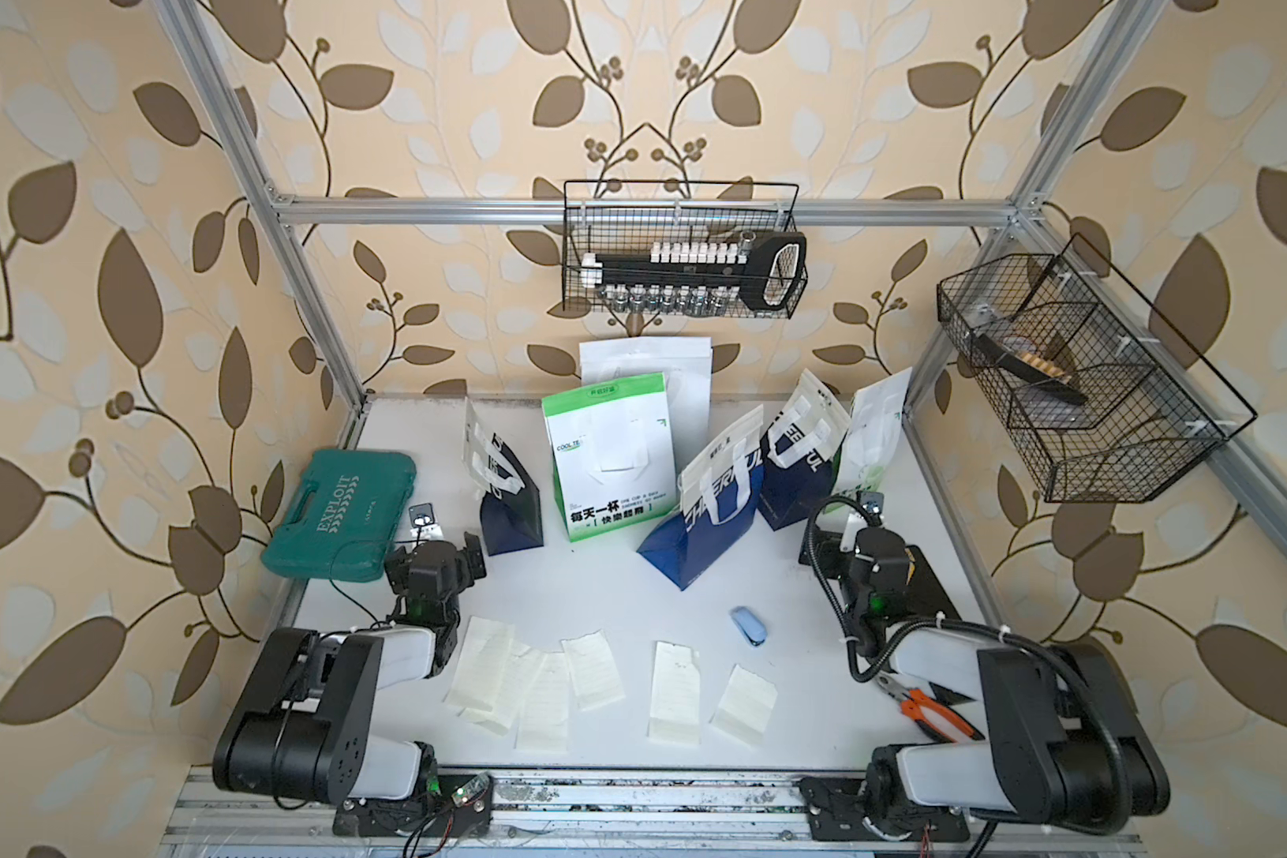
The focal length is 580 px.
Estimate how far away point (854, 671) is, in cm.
66.5
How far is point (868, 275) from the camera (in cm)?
103.9
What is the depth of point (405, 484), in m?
1.05
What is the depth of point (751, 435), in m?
0.88
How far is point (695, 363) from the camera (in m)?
1.00
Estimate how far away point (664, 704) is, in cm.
84.1
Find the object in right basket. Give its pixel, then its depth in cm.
(1023, 357), 76.0 cm
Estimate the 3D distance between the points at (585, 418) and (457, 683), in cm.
44.1
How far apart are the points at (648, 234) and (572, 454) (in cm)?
38.3
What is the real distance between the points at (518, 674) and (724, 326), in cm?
73.4
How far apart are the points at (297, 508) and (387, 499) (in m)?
0.17
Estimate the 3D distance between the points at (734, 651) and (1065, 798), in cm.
49.1
